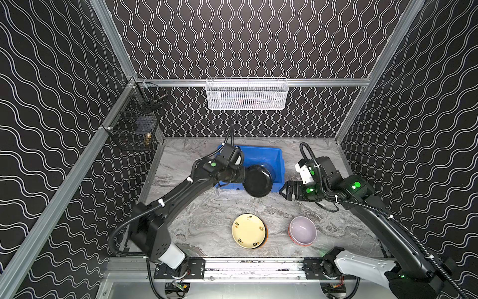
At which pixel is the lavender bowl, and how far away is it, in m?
(302, 230), 0.831 m
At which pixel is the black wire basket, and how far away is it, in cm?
(134, 126), 95.2 cm
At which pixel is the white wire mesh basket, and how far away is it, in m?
(245, 94), 0.616 m
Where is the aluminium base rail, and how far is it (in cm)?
(201, 270), 75.0 cm
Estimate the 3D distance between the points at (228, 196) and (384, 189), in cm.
74.0
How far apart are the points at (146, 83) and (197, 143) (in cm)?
43.3
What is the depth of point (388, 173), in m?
0.829
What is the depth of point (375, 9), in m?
0.736
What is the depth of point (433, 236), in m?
0.626
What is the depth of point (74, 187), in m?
0.573
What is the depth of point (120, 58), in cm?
84.2
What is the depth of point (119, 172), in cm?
84.0
